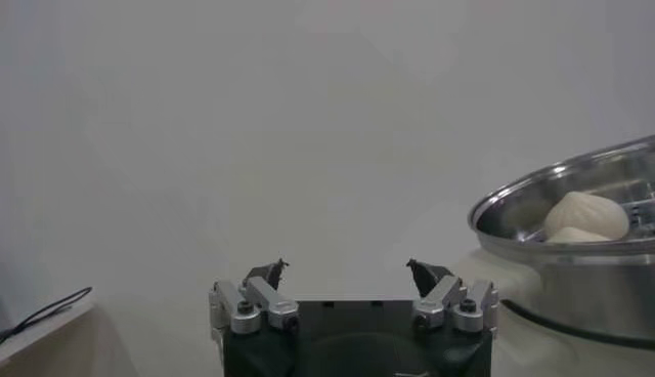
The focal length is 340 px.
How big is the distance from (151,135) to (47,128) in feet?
0.643

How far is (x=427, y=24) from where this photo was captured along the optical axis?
0.581 m

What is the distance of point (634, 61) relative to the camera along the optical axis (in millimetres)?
595

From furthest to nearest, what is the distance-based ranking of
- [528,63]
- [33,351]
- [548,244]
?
[33,351], [528,63], [548,244]

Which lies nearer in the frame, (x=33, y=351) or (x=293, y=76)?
(x=293, y=76)

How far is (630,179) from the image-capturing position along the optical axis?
385 millimetres

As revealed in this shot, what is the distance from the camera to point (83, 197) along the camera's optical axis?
0.628 m

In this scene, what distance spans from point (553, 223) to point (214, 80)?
556mm

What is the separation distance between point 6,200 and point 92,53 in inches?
12.84

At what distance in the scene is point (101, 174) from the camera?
62.1 centimetres

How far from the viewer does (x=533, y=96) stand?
596 millimetres

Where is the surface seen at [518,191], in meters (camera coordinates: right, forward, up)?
(0.228, 0.403, -0.001)

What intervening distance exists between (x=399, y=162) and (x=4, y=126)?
2.388 feet

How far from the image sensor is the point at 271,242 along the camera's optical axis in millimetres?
631

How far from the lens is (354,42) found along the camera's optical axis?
584 millimetres

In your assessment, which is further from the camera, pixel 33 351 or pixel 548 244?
pixel 33 351

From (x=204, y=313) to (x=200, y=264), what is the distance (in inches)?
3.92

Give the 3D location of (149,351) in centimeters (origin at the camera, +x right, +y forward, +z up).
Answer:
(-35.9, 66.8, -32.3)

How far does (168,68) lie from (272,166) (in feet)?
0.829

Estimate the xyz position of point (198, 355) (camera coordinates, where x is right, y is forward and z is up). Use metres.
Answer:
(-0.261, 0.666, -0.330)

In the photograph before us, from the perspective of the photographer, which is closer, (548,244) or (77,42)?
(548,244)

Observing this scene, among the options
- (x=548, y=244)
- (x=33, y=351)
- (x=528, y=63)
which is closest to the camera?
(x=548, y=244)

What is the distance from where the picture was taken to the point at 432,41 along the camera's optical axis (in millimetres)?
584
